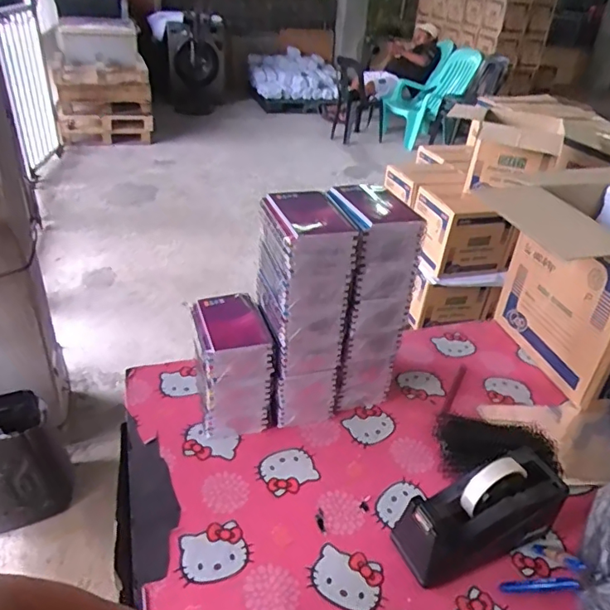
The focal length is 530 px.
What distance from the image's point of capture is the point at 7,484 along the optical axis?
4.888 feet

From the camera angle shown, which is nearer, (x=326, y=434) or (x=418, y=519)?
(x=418, y=519)

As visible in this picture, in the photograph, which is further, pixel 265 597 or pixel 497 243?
pixel 497 243

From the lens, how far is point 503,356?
1.050m

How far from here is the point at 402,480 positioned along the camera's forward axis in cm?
76.5

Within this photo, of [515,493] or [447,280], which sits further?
[447,280]

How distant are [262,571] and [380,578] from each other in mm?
143

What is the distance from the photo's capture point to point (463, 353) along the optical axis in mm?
1050

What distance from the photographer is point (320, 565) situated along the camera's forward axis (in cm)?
64.5

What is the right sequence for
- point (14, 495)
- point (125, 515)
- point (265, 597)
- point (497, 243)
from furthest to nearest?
point (497, 243)
point (14, 495)
point (125, 515)
point (265, 597)

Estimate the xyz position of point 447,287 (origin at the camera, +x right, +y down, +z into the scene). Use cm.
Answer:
(65.7, -8.2, 244.2)

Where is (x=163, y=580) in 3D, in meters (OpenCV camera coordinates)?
(-0.165, 0.323, 0.618)

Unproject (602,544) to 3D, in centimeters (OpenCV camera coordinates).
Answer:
(33.6, 27.1, 59.8)

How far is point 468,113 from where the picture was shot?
2.561 metres

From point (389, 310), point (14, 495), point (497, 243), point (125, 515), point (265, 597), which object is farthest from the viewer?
point (497, 243)

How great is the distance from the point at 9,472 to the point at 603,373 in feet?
4.913

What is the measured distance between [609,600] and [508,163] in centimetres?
201.9

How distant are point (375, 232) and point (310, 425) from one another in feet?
1.105

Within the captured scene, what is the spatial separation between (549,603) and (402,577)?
17.8 cm

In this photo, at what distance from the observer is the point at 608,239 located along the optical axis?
1.073 meters

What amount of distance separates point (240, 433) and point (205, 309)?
0.655 ft

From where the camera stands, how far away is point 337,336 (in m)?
0.752

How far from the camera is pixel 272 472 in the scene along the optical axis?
759 millimetres
